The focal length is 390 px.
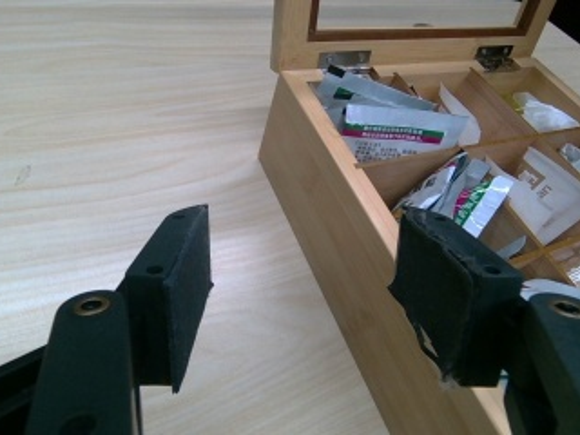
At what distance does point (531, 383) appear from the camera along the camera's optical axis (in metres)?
0.068

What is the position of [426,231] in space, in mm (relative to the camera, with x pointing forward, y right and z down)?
(92, 31, 3)

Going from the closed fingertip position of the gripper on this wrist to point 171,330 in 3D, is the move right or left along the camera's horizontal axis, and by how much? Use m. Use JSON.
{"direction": "left", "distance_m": 0.026}

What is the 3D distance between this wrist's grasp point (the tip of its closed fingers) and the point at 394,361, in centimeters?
10.4

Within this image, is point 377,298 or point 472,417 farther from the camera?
point 377,298

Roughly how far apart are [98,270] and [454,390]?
0.598 feet

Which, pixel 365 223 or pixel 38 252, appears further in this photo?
pixel 38 252

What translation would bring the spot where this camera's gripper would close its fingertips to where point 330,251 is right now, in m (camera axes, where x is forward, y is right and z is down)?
(0.106, 0.018, 0.011)

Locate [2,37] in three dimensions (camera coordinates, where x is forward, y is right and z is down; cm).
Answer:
(30.2, -23.0, -14.5)

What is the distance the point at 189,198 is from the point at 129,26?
0.203m

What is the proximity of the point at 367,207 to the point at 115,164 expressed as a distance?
0.171m

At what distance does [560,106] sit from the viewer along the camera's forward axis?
0.304 m

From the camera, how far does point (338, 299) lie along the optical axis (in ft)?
0.730

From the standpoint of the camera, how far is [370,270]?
0.620 ft

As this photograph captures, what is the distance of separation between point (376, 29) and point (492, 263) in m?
0.219

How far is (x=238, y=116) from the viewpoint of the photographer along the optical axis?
31.2cm

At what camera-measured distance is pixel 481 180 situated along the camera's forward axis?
0.216 metres

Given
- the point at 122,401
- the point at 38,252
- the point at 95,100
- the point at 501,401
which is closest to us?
the point at 122,401

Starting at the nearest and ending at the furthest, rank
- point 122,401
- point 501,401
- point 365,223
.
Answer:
point 122,401 < point 501,401 < point 365,223

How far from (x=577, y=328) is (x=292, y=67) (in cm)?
20.9

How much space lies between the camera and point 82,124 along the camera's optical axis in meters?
0.270

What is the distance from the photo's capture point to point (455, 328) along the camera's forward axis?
0.257 feet

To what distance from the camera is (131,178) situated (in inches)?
9.96

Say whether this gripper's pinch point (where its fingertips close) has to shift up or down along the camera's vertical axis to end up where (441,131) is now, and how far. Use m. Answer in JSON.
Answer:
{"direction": "up", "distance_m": 0.055}

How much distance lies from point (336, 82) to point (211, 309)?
0.145 meters

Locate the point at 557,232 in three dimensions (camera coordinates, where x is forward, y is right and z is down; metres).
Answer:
(0.241, 0.159, 0.009)

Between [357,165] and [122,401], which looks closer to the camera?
[122,401]
